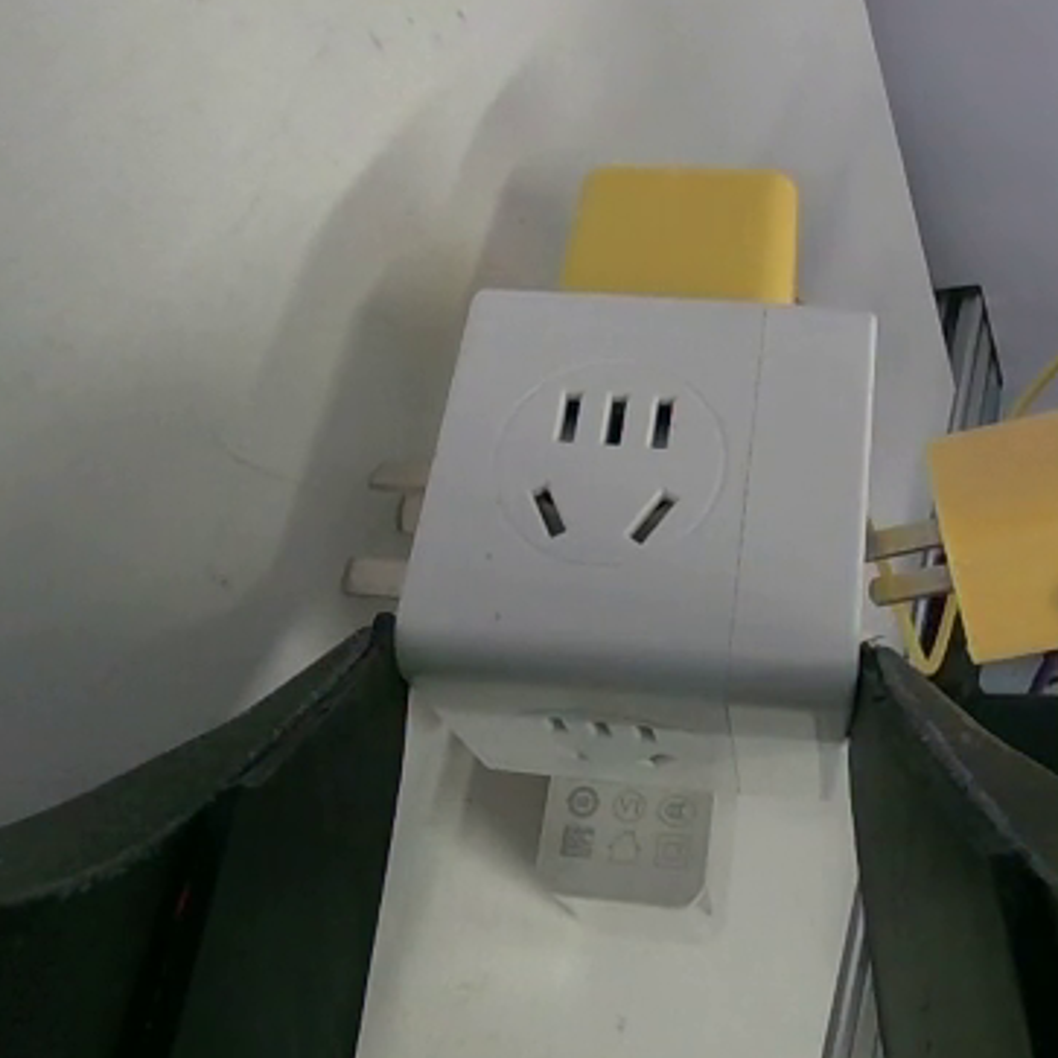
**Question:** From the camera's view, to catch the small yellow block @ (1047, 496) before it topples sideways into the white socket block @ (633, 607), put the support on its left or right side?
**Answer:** Left

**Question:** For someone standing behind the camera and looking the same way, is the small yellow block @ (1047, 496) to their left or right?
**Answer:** Right

